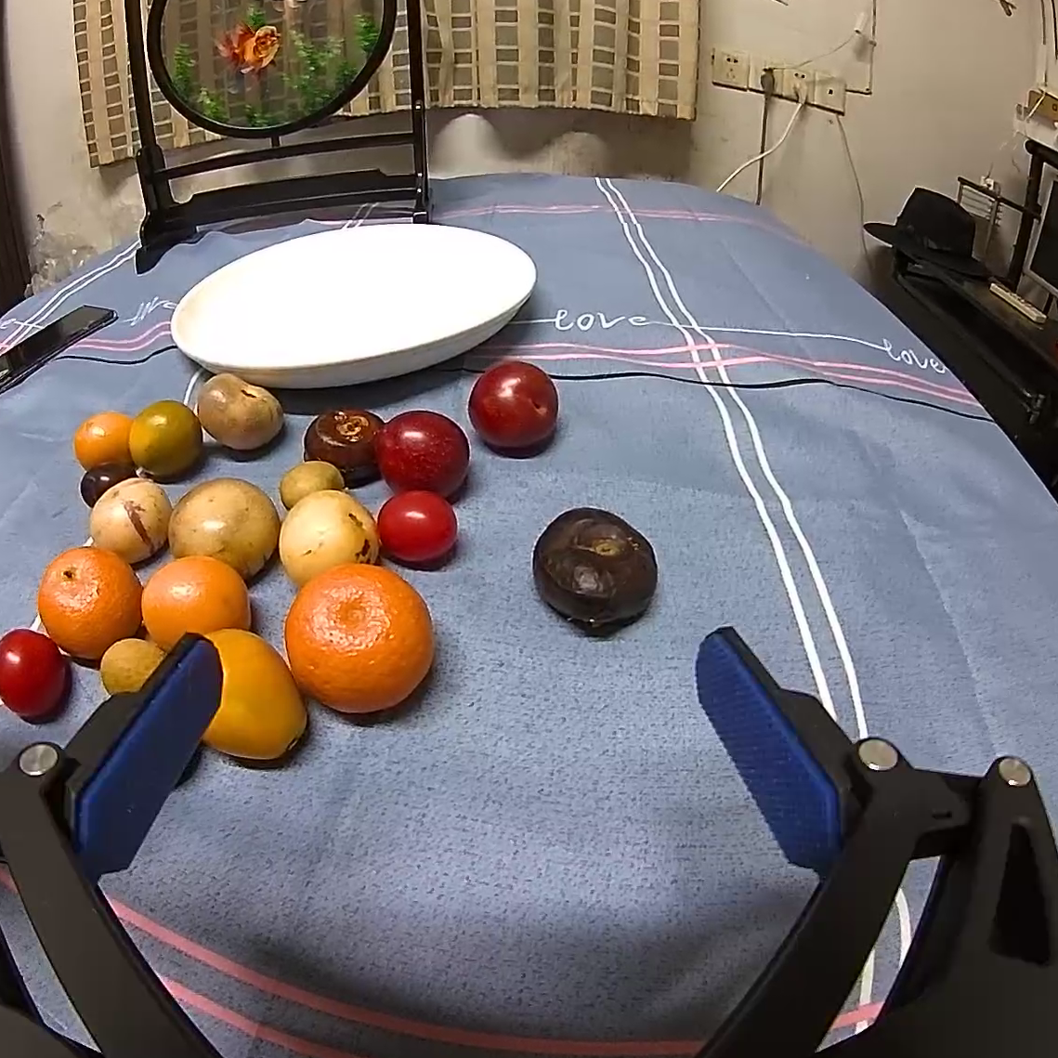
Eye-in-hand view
> Which has the lower depth value, the wrinkled dark brown-purple round fruit at column 595, row 572 or the white oval plate at column 353, row 304?
the wrinkled dark brown-purple round fruit
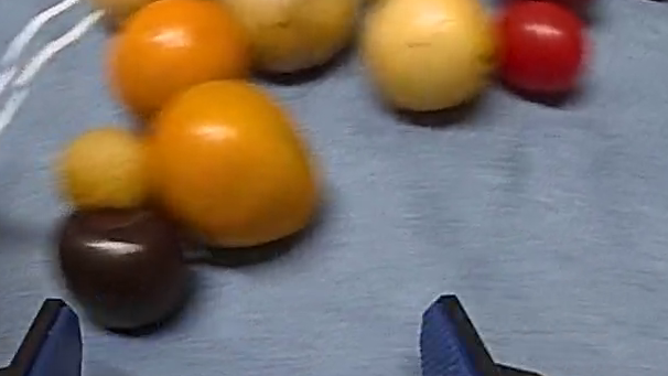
> Which has the lower depth value, the large orange at column 229, row 168 or the small red fruit at column 541, row 38?
the large orange
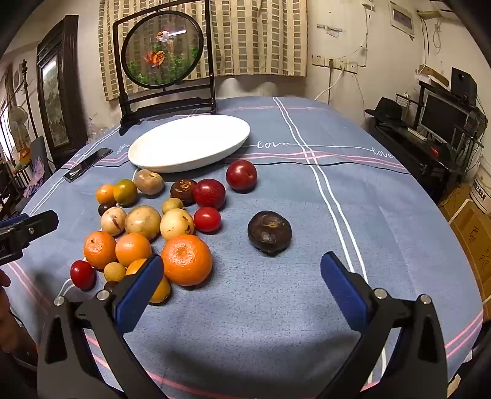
> Which has the lower depth value, the small red fruit at column 207, row 218 or the large orange at column 186, row 257?
the large orange
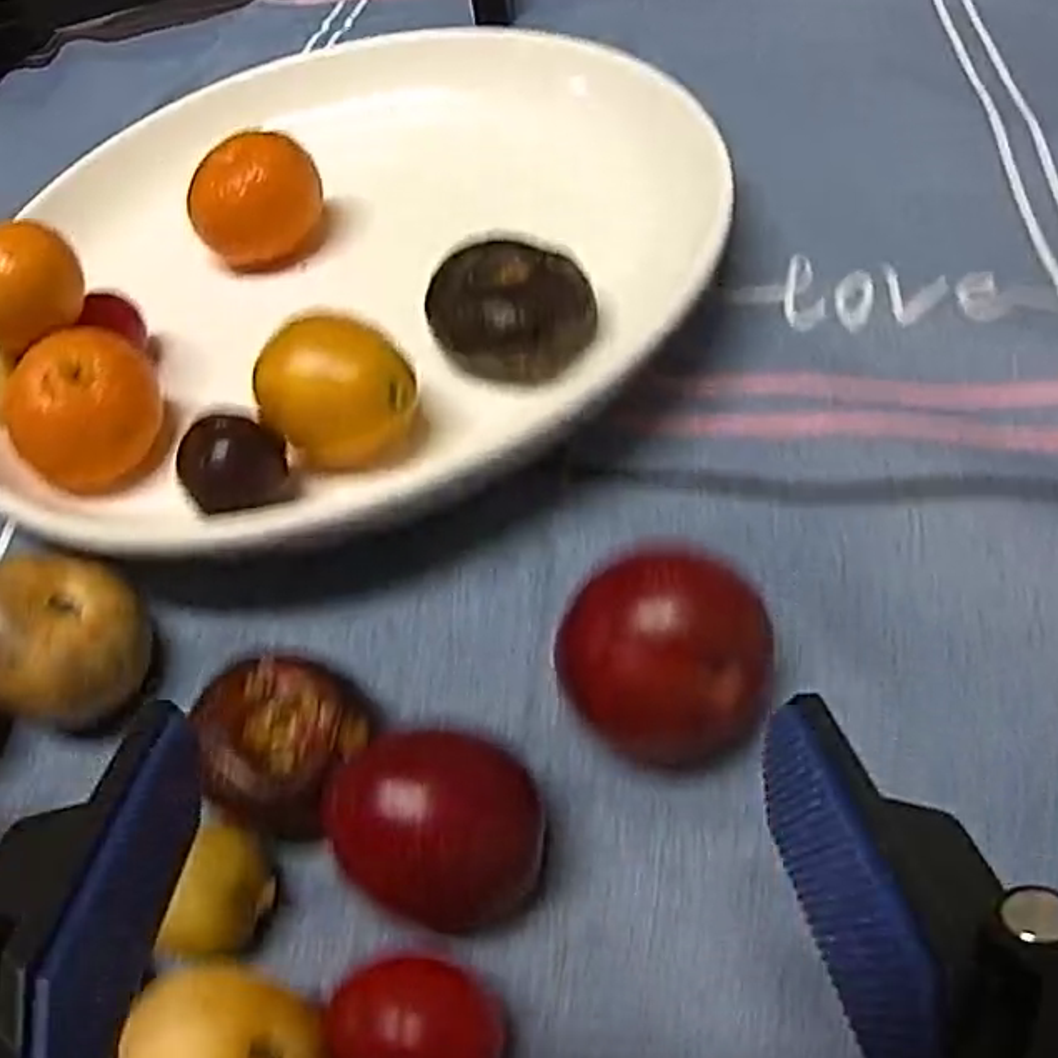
> Which has the lower depth value, the small red tomato at column 415, row 1023 or the dark brown fruit at column 507, row 309?
the small red tomato
